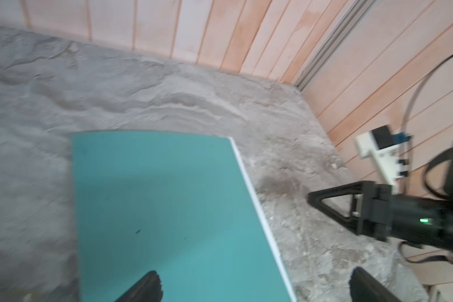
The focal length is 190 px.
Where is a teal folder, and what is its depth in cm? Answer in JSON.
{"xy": [171, 216], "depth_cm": 26.6}
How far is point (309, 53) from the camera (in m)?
0.662
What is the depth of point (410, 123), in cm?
54.1
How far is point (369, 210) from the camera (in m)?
0.234
